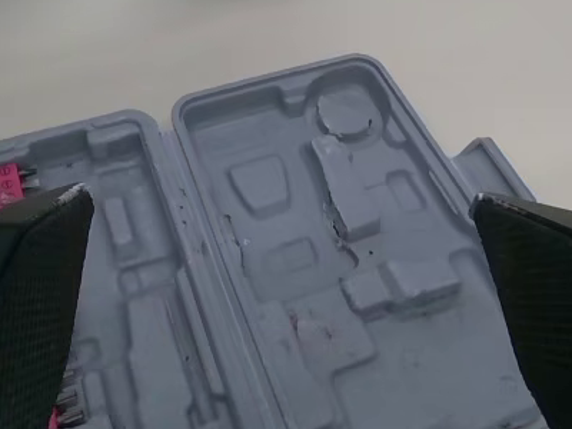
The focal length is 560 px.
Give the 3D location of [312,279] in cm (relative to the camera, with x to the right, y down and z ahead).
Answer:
(1.1, 2.9, 25.6)

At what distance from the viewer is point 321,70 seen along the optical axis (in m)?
0.301

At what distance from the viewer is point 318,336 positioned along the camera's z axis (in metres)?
0.240

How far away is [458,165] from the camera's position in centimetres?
27.5

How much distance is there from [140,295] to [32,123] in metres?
0.123

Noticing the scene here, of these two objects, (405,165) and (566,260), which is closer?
(566,260)

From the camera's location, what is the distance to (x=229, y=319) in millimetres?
229

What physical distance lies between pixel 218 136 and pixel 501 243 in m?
0.211

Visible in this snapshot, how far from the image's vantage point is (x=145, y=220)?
0.260 meters

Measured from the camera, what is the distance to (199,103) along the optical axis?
0.284 metres

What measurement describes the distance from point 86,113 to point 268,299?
5.78 inches

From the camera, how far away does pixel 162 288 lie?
0.239 meters

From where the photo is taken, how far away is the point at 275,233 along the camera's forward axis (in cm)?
26.6

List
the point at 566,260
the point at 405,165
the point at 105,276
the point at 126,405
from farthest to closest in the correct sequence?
the point at 405,165, the point at 105,276, the point at 126,405, the point at 566,260

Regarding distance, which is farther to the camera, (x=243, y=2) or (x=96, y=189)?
(x=243, y=2)

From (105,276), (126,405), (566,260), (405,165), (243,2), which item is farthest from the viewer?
(243,2)

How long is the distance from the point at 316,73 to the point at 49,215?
0.786 ft

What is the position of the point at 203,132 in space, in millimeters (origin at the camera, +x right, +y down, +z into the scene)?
(-44, -43, 290)

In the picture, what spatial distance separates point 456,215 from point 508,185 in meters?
0.027

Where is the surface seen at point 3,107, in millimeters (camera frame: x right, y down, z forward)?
(-157, -59, 296)

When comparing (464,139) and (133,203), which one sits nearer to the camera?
(133,203)

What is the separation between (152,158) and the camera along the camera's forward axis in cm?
26.5

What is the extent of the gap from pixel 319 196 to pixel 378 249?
0.127ft
